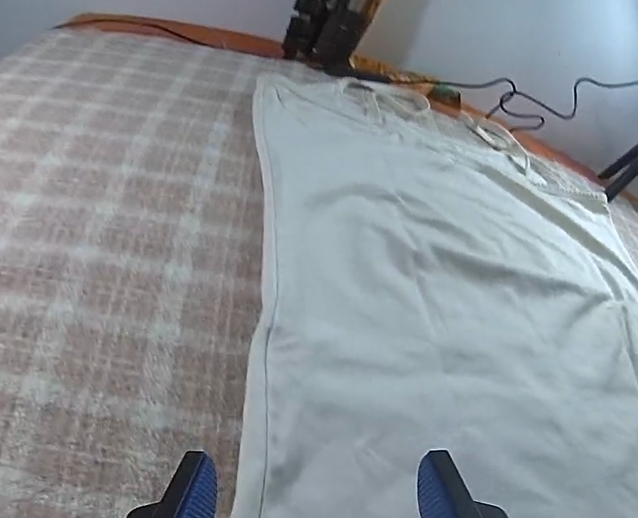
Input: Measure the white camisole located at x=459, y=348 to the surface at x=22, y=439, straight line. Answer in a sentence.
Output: The direct distance between the white camisole located at x=459, y=348 and the surface at x=22, y=439 works out to 21.1 cm.
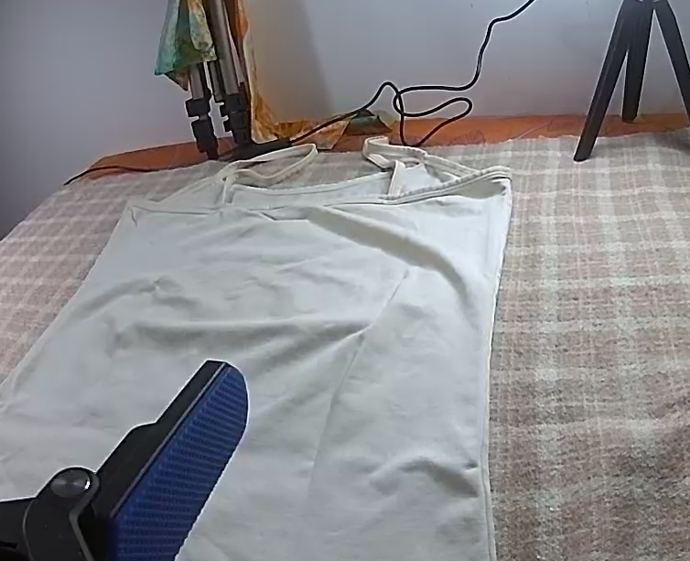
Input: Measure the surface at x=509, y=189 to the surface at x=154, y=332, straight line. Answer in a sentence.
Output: The direct distance between the surface at x=509, y=189 and the surface at x=154, y=332 works out to 30.6 cm.
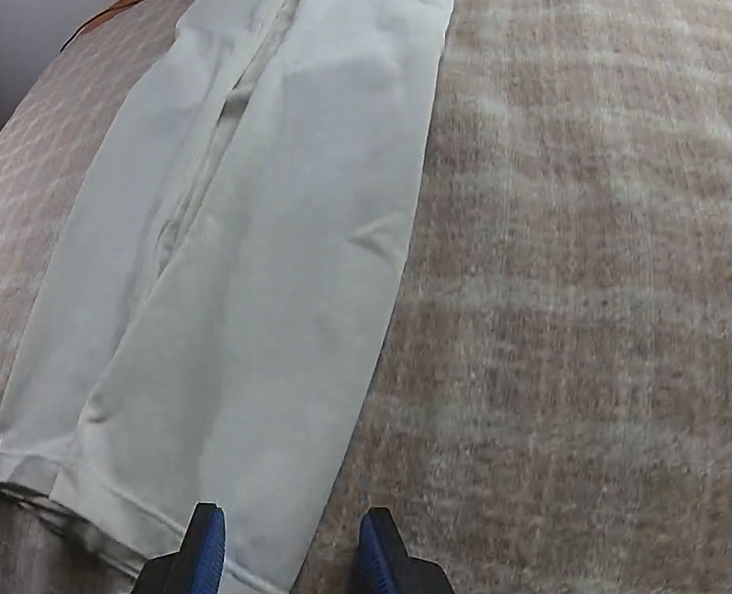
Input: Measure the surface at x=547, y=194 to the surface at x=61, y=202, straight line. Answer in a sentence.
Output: The direct distance between the surface at x=547, y=194 and the surface at x=61, y=202 works out to 26.9 cm.
